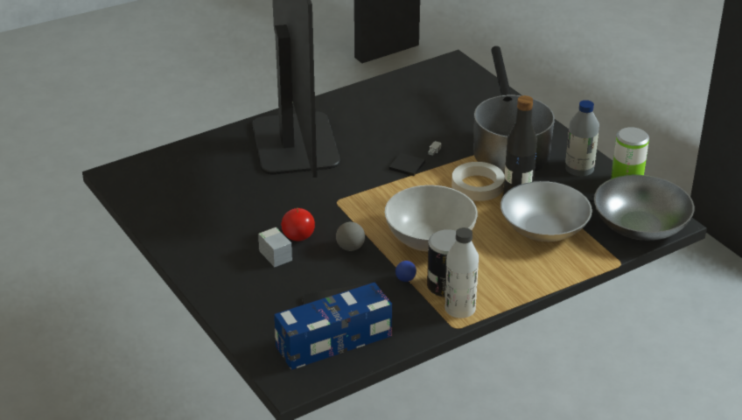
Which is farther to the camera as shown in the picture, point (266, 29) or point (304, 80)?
point (266, 29)

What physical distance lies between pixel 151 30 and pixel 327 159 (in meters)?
2.511

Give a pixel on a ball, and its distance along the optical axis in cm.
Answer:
[406,271], 254.6 cm

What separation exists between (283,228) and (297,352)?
36.7cm

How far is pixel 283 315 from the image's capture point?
2.374 metres

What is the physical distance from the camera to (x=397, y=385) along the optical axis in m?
3.626

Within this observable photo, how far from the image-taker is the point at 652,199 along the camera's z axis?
108.70 inches

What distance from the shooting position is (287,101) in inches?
112.43

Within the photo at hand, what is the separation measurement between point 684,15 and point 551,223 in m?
2.853

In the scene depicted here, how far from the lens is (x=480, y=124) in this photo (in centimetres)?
293.9

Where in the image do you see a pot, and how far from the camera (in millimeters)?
[503,120], 2970 millimeters

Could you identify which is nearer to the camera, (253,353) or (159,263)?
(253,353)

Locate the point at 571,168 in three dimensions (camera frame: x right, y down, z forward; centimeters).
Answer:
(42.4, -8.8, 285.5)

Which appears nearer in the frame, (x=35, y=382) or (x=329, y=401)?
(x=329, y=401)

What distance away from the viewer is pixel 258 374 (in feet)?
7.759

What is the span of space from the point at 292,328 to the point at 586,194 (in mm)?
773

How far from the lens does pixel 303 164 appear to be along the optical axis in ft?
9.433

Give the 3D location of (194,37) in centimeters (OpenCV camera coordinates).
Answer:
(-67.3, -66.0, 516.8)

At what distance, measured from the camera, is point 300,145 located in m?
2.932
